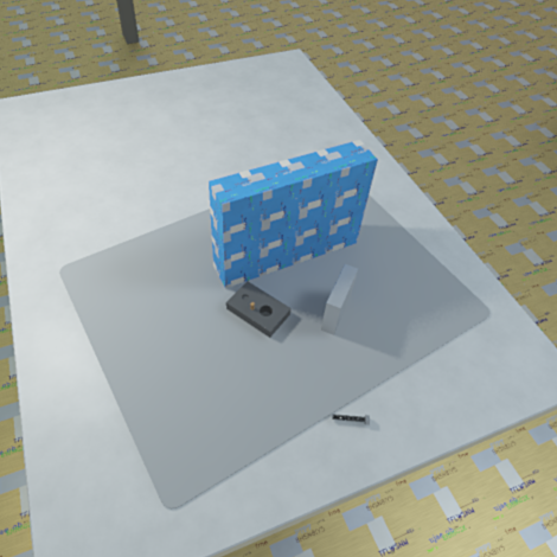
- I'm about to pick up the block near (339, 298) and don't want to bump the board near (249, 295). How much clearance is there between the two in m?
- 0.052 m.
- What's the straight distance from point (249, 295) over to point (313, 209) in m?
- 0.164 m.
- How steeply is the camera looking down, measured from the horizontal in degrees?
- 52°.
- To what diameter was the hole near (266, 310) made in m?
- 0.020 m.
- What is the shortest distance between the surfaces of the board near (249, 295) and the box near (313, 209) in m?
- 0.011 m.
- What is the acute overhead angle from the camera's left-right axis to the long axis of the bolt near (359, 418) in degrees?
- 3°.
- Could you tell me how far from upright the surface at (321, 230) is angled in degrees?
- 0°.
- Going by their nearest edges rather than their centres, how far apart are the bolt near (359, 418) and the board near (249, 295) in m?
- 0.142 m.
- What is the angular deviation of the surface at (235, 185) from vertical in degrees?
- 90°.
